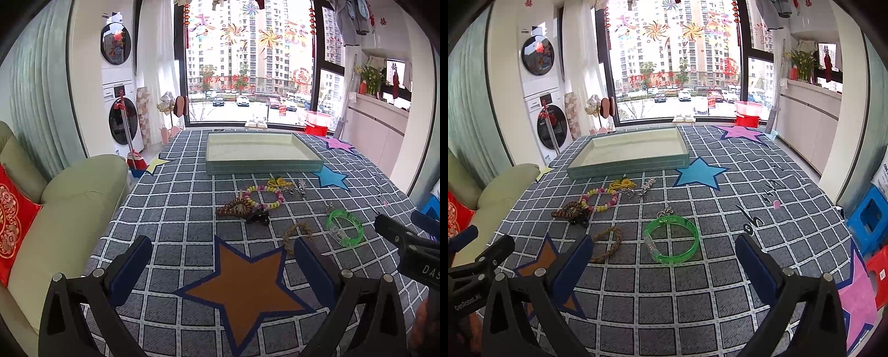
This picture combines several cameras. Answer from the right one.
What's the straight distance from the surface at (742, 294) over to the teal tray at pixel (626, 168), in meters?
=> The teal tray at pixel (626, 168) lies at a distance from the surface at (742, 294) of about 0.317 metres.
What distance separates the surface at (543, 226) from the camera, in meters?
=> The image puts the surface at (543, 226) at a depth of 0.253 metres.
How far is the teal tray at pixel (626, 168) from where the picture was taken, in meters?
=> The camera sees the teal tray at pixel (626, 168) at a depth of 0.362 metres.
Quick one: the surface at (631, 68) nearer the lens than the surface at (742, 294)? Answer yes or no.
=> No
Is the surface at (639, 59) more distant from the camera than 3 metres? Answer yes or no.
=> No
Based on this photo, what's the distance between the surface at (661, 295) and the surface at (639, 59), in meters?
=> The surface at (661, 295) and the surface at (639, 59) sit about 2.288 metres from each other.
